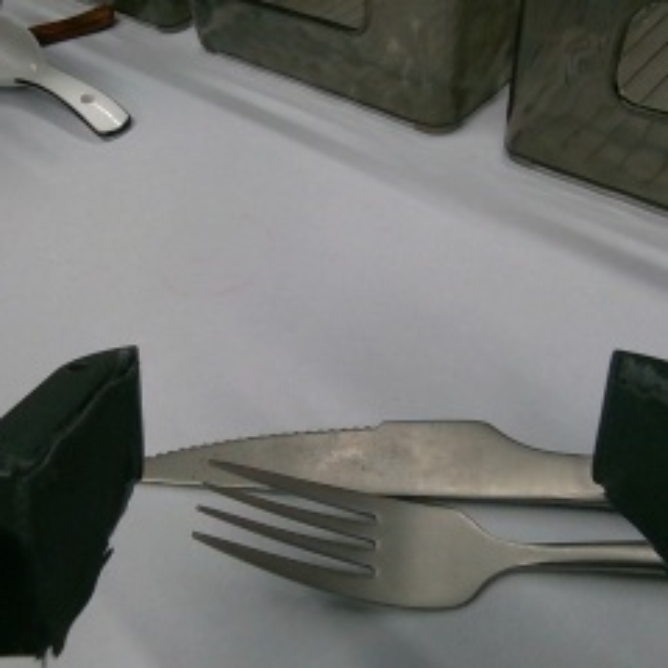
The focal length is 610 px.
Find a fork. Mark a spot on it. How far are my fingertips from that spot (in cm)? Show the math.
Where the fingertips would meet: pixel (356, 369), depth ≈ 11.2 cm
Fork: pixel (424, 558), depth ≈ 12.9 cm
Forward = object depth - fingertip depth = 12.9 - 11.2 = 1.7 cm
Right of the fingertips ≈ 1.6 cm
Down from the fingertips ≈ 4.1 cm
Straight-line distance = √(forward² + right² + down²) = √(1.7² + 1.6² + 4.1²) = 4.7 cm
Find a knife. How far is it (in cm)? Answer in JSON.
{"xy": [430, 457], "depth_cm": 14.4}
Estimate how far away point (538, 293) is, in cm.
17.2
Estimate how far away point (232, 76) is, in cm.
27.6
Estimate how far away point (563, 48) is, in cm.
17.4
